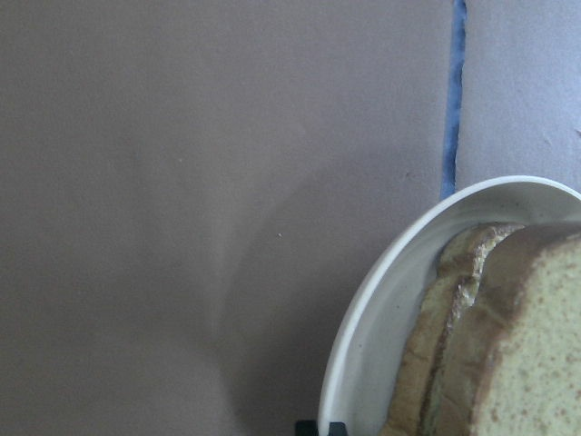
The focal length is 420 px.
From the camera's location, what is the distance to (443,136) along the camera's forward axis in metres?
0.224

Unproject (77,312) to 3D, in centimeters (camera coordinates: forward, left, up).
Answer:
(15.8, 8.0, -3.4)

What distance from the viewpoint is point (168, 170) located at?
0.169m

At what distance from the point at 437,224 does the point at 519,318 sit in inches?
2.18

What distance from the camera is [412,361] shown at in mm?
168

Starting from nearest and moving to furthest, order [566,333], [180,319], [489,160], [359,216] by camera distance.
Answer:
1. [566,333]
2. [180,319]
3. [359,216]
4. [489,160]

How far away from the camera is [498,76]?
23.9 cm

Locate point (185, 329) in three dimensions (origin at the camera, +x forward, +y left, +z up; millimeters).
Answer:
(173, 43, -45)

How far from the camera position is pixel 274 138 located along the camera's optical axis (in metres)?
0.187

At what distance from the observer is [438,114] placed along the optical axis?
8.77 inches

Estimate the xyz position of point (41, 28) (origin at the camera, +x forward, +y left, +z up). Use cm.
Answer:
(15.1, 9.0, 6.9)

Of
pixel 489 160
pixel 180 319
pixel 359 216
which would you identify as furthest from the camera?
pixel 489 160

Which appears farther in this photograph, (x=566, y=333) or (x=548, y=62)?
(x=548, y=62)

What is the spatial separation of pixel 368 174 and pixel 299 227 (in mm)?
45

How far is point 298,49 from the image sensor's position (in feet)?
0.624

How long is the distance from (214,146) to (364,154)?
0.073 m

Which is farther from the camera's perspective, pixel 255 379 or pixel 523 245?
pixel 255 379

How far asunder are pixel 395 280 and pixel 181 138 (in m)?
0.107

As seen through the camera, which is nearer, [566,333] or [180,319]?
[566,333]

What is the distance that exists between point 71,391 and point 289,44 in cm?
16.7

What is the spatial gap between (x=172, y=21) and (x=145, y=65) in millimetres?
22

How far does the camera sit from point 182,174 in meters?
0.171

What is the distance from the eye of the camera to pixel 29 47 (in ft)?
0.491
